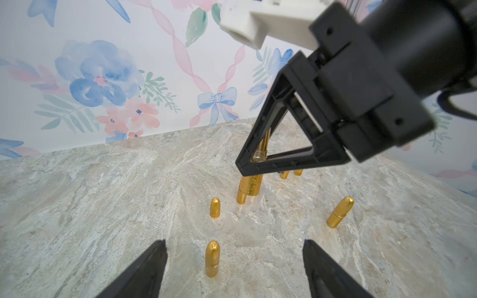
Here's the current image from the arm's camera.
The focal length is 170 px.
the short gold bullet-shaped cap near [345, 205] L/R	right
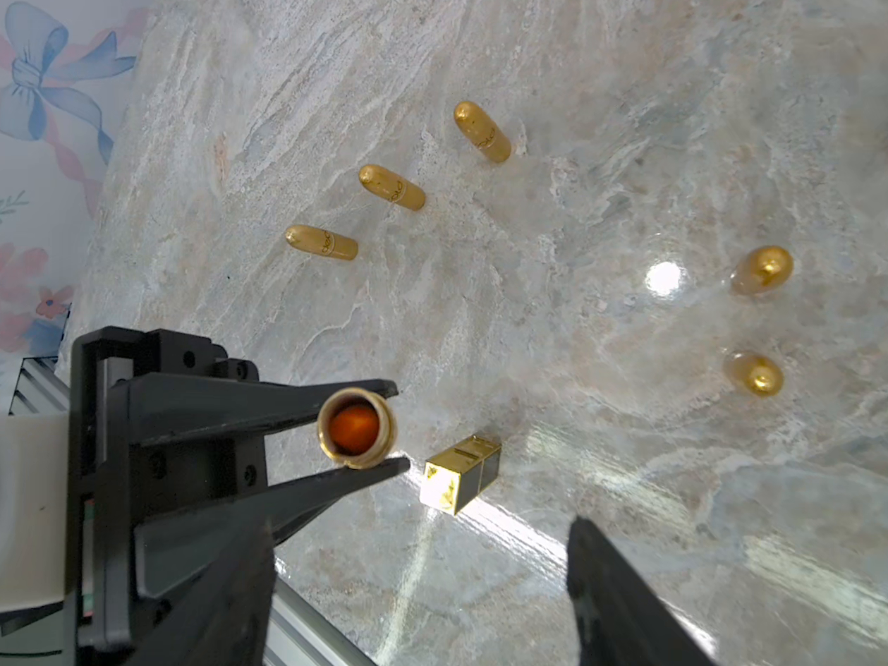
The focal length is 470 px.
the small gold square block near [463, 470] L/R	right
